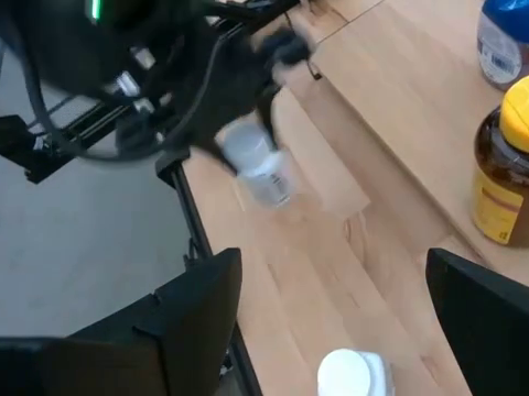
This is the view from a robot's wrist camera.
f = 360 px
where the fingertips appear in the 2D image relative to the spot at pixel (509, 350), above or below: above
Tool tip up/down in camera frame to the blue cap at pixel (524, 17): up
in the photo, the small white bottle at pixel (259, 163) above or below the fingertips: above
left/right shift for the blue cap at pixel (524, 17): right by 6.4 inches
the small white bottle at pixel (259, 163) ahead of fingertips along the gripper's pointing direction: 10.2 inches
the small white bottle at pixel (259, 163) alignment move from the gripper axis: left by 2.3 inches / down by 1.4 inches
